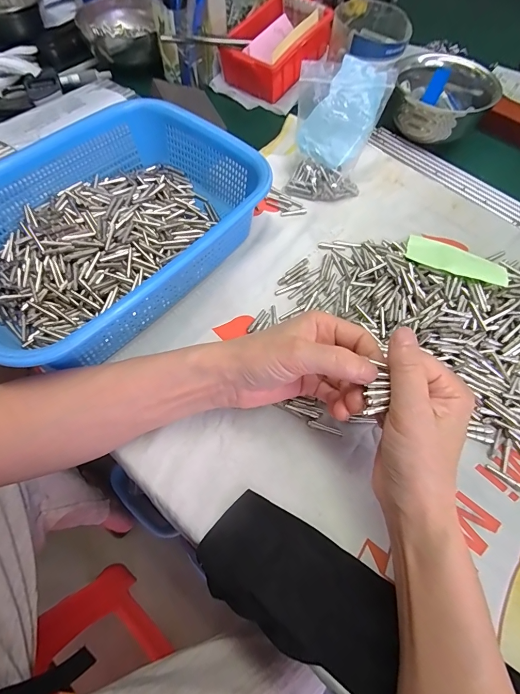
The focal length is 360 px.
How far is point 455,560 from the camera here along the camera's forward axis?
19.0 centimetres

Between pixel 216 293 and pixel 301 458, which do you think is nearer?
pixel 301 458

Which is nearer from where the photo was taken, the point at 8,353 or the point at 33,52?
the point at 8,353

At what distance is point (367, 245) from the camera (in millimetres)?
382

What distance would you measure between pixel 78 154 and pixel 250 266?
0.213 meters

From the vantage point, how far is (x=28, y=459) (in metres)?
0.252

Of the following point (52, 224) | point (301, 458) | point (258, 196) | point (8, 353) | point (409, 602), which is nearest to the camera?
point (409, 602)

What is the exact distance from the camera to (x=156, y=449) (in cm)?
27.9

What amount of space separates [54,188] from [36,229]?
0.183 ft

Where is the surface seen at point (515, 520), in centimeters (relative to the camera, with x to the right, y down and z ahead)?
(18.8, 12.7, 26.4)

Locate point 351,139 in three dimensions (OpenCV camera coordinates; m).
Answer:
(0.098, -0.222, 0.384)

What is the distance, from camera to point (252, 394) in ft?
0.830

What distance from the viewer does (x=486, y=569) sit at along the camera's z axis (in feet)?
0.814

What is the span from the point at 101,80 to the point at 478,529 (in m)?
0.676

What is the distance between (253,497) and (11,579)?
41.6 cm

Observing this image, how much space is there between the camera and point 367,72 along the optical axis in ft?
1.135

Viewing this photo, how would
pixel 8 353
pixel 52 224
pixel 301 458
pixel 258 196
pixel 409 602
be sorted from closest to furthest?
pixel 409 602 → pixel 8 353 → pixel 301 458 → pixel 258 196 → pixel 52 224

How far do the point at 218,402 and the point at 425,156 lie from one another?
0.419 metres

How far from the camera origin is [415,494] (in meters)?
0.198

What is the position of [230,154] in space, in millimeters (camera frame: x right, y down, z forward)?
(-30, -196, 366)

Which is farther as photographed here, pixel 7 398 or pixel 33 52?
pixel 33 52

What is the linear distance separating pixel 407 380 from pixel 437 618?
124mm

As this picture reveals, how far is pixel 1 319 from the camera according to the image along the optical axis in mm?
324
